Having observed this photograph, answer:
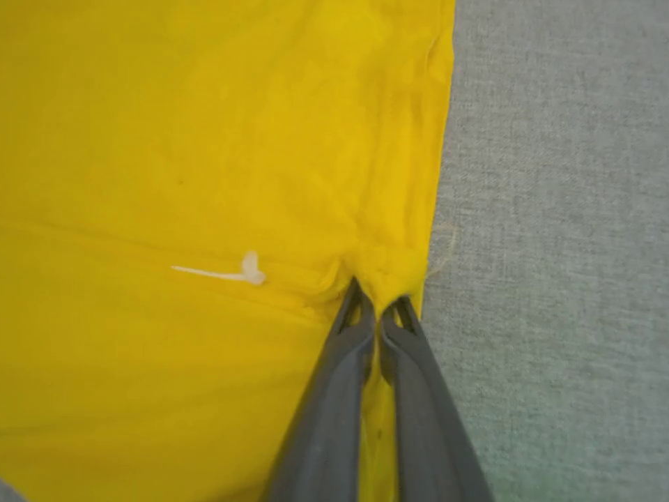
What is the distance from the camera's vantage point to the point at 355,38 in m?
0.130

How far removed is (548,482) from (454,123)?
0.108 m

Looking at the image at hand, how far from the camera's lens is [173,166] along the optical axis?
0.124m

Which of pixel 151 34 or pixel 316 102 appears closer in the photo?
pixel 316 102

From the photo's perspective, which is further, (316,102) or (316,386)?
(316,102)

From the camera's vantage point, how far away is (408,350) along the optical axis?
74 millimetres

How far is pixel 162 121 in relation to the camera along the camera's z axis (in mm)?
131

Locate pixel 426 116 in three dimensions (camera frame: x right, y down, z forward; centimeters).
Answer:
(3.1, -4.5, 11.4)

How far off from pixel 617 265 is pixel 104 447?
0.153m

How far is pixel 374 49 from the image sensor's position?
12.8 centimetres

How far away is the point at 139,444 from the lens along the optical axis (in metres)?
0.096

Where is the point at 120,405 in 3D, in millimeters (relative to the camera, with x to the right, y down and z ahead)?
(-59, 43, 99)

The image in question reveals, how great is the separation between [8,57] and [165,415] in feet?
0.574

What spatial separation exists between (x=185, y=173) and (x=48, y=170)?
0.177 ft

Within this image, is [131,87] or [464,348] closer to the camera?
[464,348]

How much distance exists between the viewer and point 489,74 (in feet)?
0.399

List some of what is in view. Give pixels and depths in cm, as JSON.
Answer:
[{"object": "cloth", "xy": [196, 140], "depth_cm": 12.6}]

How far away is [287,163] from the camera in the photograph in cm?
11.7
